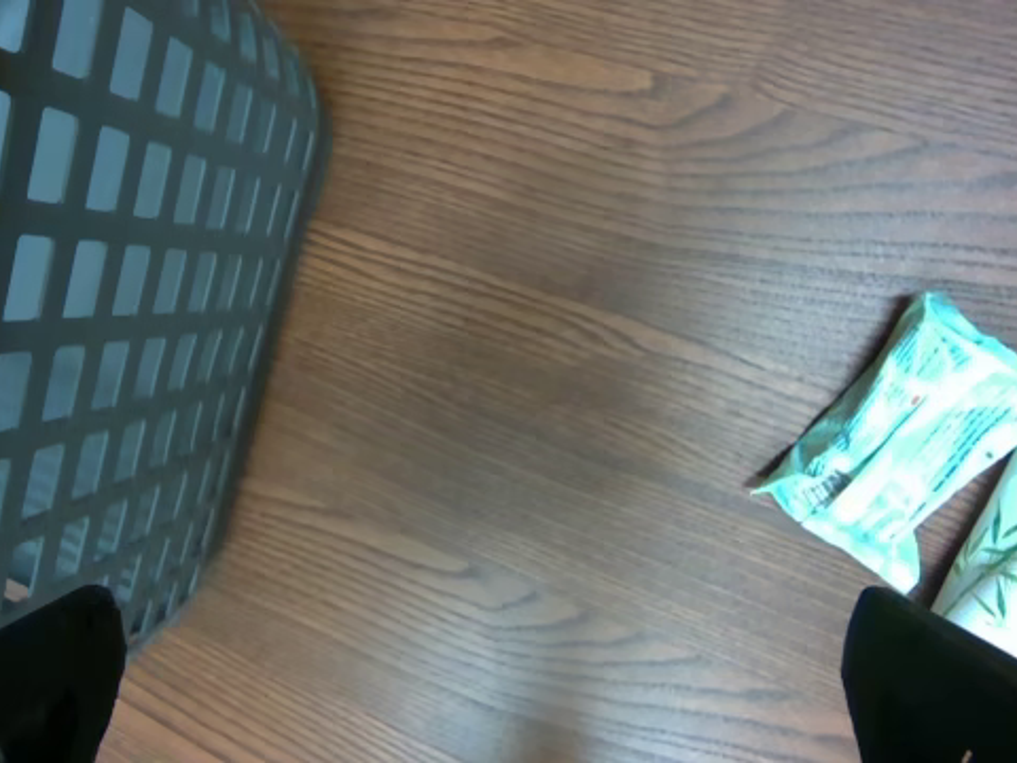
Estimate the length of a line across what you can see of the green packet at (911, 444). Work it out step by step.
Actual size ≈ 11.5 cm
Opposite edges: (830, 542), (997, 342)
Apparent size = √((997 − 830)² + (542 − 342)²) = 261 px
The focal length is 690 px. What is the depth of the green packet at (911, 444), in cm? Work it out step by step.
Depth = focal length × actual size ÷ apparent size = 690 × 11.5 ÷ 261 = 30.4 cm
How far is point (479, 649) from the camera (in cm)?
40.6
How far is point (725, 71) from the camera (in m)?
0.34
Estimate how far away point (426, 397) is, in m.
0.40
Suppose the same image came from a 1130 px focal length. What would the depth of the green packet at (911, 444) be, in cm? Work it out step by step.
Depth = focal length × actual size ÷ apparent size = 1130 × 11.5 ÷ 261 = 49.8 cm
